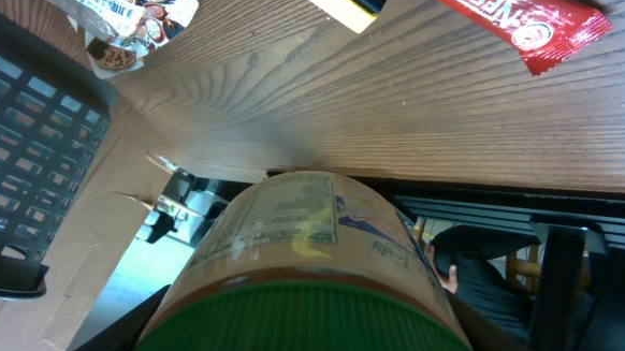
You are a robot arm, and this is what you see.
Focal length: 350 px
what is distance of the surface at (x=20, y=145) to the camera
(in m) 0.405 metres
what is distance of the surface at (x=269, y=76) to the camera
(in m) 0.288 metres
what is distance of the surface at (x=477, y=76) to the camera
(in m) 0.198 metres
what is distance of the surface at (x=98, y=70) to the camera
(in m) 0.304 metres
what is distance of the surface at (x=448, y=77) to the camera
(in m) 0.208 metres
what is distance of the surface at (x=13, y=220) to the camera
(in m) 0.400 metres
